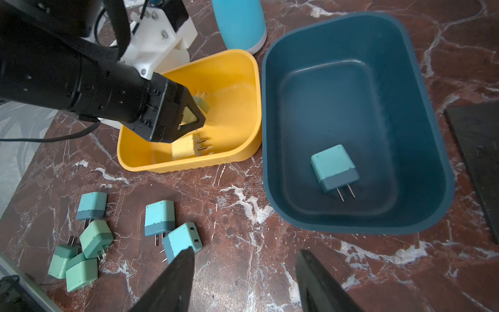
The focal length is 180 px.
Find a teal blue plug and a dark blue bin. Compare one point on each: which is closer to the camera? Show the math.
Teal blue plug: pixel (335, 169), depth ≈ 21.1 cm
Dark blue bin: pixel (343, 88), depth ≈ 26.2 cm
Depths: 21.1 < 26.2
Answer: teal blue plug
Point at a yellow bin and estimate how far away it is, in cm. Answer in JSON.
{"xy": [224, 75], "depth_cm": 30.8}
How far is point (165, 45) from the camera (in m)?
0.194
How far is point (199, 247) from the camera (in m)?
0.255
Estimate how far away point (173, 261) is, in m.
0.082
